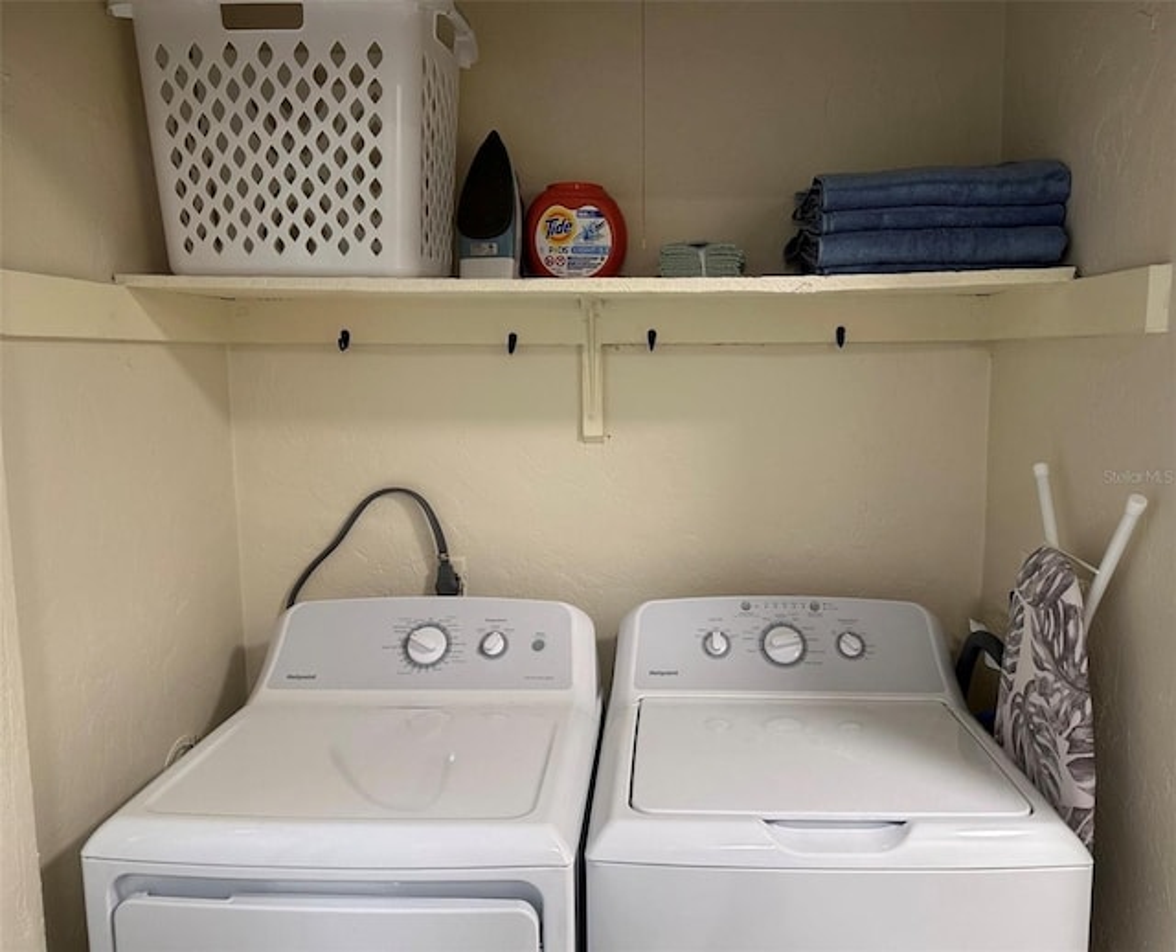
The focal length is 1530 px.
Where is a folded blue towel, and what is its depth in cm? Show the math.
Location: (928, 249)
Endpoints: (785, 252), (1064, 245)
Size in the image = √((1064 - 785)² + (252 - 245)²) = 279 px
Physical size ≈ 52.6 cm
Depth = focal length · physical size / size in the image = 1530 · 52.6 / 279 = 288.5 cm
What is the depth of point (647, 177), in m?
3.244
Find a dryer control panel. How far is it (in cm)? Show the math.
Location: (430, 646)
Endpoints: (272, 649), (592, 642)
Size in the image = √((592 - 272)² + (649 - 642)²) = 320 px
Physical size ≈ 64.3 cm
Depth = focal length · physical size / size in the image = 1530 · 64.3 / 320 = 307.4 cm
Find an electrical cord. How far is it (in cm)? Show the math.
Location: (434, 524)
Endpoints: (311, 559), (443, 541)
Size in the image = √((443 - 311)² + (559 - 541)²) = 133 px
Physical size ≈ 28.8 cm
Depth = focal length · physical size / size in the image = 1530 · 28.8 / 133 = 331.3 cm
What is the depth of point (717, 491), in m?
3.338
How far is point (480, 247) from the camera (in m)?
3.031
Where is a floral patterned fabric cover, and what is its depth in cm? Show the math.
Location: (1048, 688)
Endpoints: (1037, 552), (1088, 846)
Size in the image = √((1088 - 1037)² + (846 - 552)²) = 298 px
Physical size ≈ 52.1 cm
Depth = focal length · physical size / size in the image = 1530 · 52.1 / 298 = 267.5 cm
